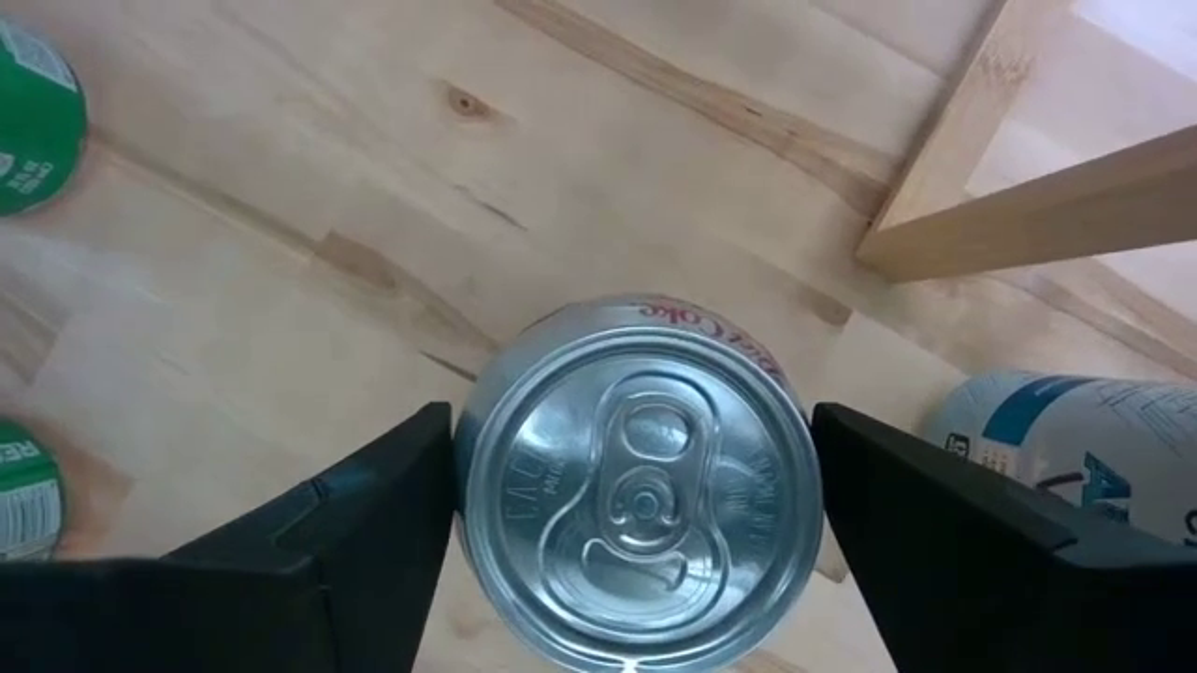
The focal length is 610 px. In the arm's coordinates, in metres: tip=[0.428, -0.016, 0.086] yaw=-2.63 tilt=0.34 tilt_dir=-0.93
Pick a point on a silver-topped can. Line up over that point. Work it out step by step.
Silver-topped can: pixel (642, 498)
Spot straight below the gripper: (653, 434)
Error right in the picture ≈ -0.003 m
Error up in the picture ≈ -0.007 m
Picture right, in the arm's axes = (cos(yaw), sin(yaw)) = (cos(-2.63), sin(-2.63)) = (-0.872, -0.490)
Picture up, in the arm's axes = (-sin(yaw), cos(yaw)) = (0.490, -0.872)
Move = error right × picture right + error up × picture up = -0.003 × (-0.872, -0.490) + (-0.007) × (0.490, -0.872) = (-0.001, 0.008) m
New position = tip + move = (0.428, -0.016) + (-0.001, 0.008) = (0.427, -0.008) m
Distance to move = √((-0.001)² + 0.008²) = 0.008 m
Lined up to begin with (within 0.02 m)? 0.008 < 0.02, so yes
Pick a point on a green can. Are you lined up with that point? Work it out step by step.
Green can: pixel (43, 105)
Spot straight below the gripper: (653, 434)
Error right in the picture ≈ -0.181 m
Error up in the picture ≈ 0.083 m
Picture right, in the arm's axes = (cos(yaw), sin(yaw)) = (cos(-2.63), sin(-2.63)) = (-0.872, -0.490)
Picture up, in the arm's axes = (-sin(yaw), cos(yaw)) = (0.490, -0.872)
Move = error right × picture right + error up × picture up = -0.181 × (-0.872, -0.490) + 0.083 × (0.490, -0.872) = (0.199, 0.016) m
New position = tip + move = (0.428, -0.016) + (0.199, 0.016) = (0.627, 0.000) m
Distance to move = √(0.199² + 0.016²) = 0.200 m
Lined up (within 0.02 m)? 0.200 ≥ 0.02, so no
